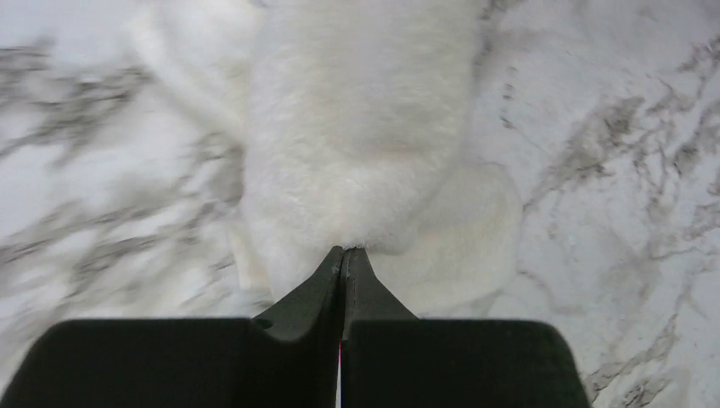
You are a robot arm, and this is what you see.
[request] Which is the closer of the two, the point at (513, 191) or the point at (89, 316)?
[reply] the point at (89, 316)
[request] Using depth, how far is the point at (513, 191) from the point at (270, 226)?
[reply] ~14.7 cm
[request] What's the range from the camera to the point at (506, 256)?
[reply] ~21.9 cm
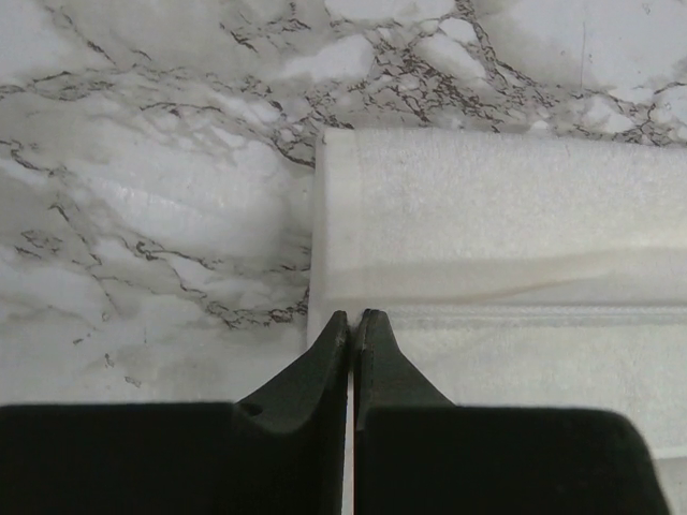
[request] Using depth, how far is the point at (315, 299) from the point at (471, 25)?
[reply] ~14.5 cm
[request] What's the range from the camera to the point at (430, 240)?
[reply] ~20.9 cm
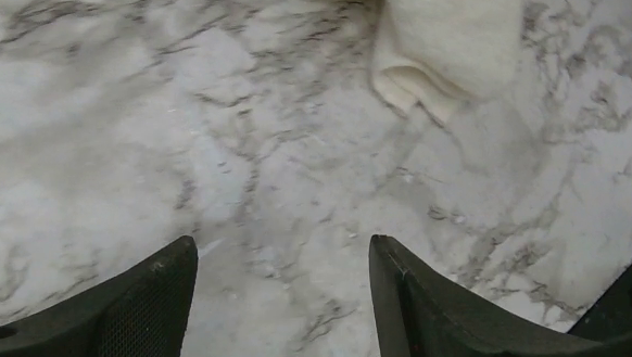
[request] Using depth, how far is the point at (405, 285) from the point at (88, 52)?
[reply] ~18.9 cm
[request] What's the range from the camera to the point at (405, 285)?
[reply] ~10.3 cm
